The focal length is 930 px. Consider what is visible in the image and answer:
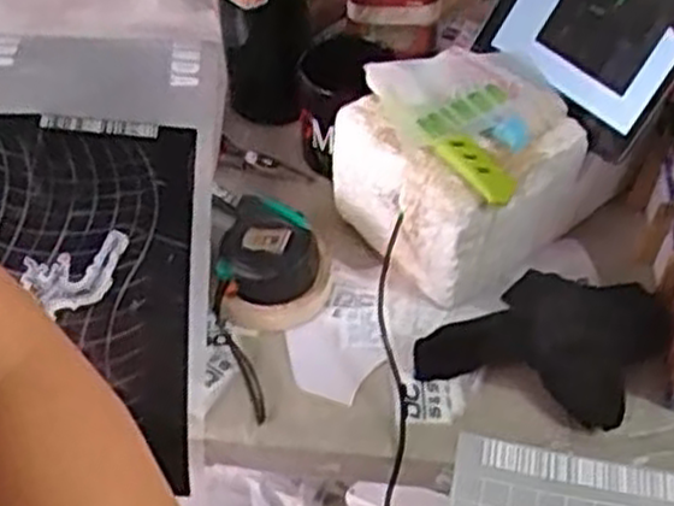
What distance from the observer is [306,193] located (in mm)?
809

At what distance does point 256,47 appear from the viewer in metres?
0.903

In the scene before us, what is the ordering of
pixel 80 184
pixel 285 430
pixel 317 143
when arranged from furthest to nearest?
pixel 317 143 > pixel 80 184 > pixel 285 430

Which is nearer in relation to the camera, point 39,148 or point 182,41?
point 39,148

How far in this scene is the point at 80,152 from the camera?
0.721 meters

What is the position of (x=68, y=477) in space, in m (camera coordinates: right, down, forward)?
(-0.093, 0.078, 0.328)

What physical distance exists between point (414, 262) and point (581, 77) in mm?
188

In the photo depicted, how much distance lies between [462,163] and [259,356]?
20.5 centimetres

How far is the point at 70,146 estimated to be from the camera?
72.5 cm

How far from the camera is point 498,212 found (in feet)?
2.131

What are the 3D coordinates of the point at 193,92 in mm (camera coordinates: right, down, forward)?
(-120, -135, 788)

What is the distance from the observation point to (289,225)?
0.683 m

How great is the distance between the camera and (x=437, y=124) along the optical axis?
2.190ft

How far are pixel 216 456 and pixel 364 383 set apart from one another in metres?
0.114

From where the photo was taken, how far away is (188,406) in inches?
25.40

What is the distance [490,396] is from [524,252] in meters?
0.132

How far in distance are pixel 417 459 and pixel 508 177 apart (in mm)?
211

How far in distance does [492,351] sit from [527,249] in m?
0.112

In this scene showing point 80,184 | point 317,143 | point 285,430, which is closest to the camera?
point 285,430

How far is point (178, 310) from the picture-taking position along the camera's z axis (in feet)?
2.250

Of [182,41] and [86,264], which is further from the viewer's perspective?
[182,41]

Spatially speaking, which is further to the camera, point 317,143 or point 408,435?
point 317,143

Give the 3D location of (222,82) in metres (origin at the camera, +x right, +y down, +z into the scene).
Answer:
(-0.101, -0.150, 0.826)
